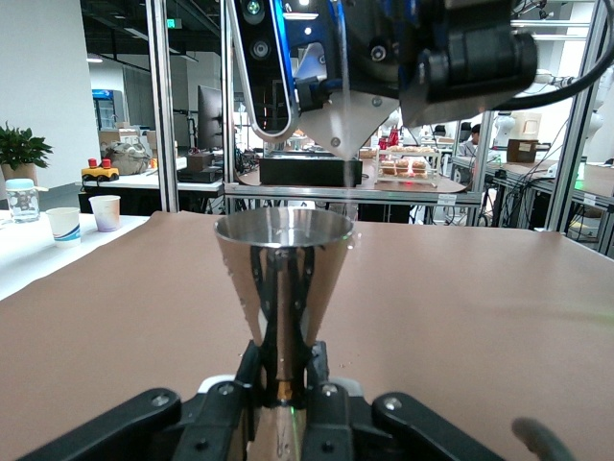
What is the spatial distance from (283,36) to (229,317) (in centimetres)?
44.3

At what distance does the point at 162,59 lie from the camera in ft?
3.30

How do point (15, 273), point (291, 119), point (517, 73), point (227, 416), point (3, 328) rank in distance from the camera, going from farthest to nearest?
point (15, 273) > point (3, 328) > point (291, 119) > point (517, 73) > point (227, 416)

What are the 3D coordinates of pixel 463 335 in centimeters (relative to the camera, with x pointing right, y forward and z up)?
(22.0, 53.0, -14.5)

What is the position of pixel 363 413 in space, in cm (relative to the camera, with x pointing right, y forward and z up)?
(1.6, 11.5, -5.5)

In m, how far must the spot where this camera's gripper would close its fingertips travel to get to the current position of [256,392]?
0.03

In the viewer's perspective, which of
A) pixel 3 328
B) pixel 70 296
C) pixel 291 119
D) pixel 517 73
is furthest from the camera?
pixel 70 296

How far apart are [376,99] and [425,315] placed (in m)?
0.44

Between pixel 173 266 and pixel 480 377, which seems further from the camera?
pixel 173 266

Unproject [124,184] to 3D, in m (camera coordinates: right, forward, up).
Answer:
(-0.861, 1.715, 0.230)

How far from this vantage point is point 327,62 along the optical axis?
20.9cm

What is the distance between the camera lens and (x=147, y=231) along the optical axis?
97.1cm

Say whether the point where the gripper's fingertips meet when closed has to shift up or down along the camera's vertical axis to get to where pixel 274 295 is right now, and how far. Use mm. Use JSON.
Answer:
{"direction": "up", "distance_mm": 45}

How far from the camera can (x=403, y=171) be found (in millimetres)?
1944

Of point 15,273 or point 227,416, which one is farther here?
point 15,273

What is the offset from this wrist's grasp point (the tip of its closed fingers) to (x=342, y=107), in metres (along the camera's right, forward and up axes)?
(0.030, 0.059, 0.139)

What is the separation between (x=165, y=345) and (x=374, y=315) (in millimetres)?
306

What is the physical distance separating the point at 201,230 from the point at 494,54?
3.074 ft

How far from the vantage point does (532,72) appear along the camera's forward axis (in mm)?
142

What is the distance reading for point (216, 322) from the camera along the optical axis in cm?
54.8

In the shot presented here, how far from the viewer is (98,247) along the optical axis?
33.30 inches

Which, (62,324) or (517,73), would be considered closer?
(517,73)

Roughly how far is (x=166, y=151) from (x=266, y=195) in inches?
25.83

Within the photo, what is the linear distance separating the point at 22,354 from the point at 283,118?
0.47m

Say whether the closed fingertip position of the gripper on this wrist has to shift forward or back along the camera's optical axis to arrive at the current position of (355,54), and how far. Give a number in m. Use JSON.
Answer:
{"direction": "forward", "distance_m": 0.036}

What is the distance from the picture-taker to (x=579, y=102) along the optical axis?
98.8 cm

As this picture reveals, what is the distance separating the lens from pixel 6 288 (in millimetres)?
643
